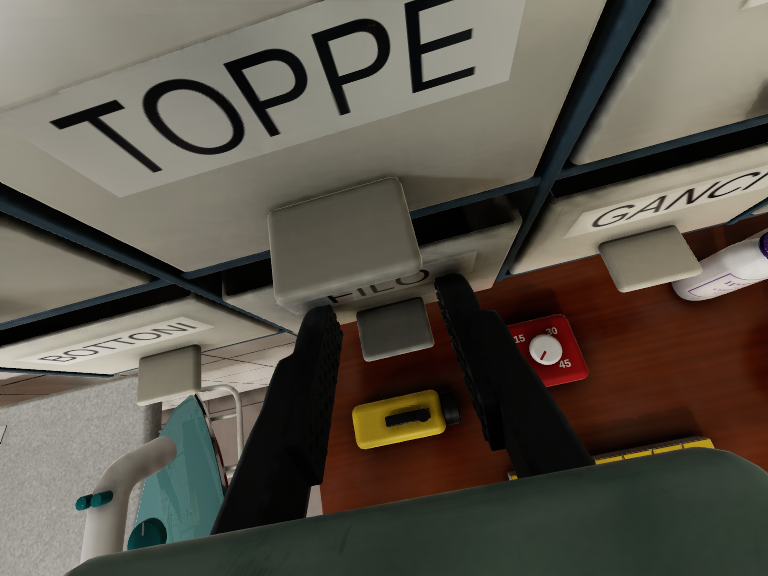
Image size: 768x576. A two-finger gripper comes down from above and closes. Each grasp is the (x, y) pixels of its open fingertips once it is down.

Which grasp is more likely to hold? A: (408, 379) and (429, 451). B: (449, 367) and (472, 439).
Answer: A

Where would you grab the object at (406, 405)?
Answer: [[401, 387], [414, 447]]

